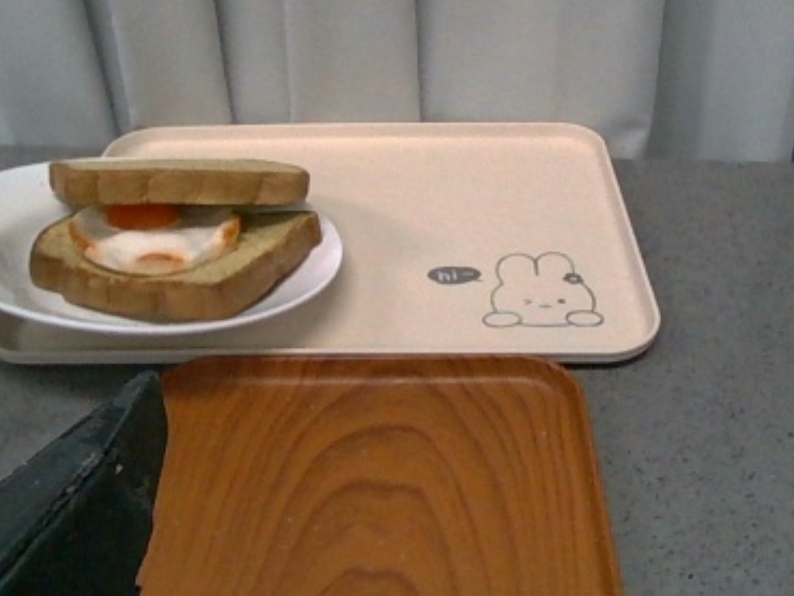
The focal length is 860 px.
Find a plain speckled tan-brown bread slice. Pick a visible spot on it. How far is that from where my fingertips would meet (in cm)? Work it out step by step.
Where the fingertips would meet: at (498, 393), depth ≈ 10.0 cm
Plain speckled tan-brown bread slice: at (82, 181), depth ≈ 46.2 cm
Ahead = object depth - fingertip depth = 46.2 - 10.0 = 36.2 cm
Right of the fingertips ≈ -19.6 cm
Down from the fingertips ≈ -3.3 cm
Total distance = √(ahead² + right² + down²) = √(36.2² + (-19.6)² + (-3.3)²) = 41.3 cm
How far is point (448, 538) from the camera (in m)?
0.361
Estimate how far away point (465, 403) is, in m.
0.429
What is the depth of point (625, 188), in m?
0.616
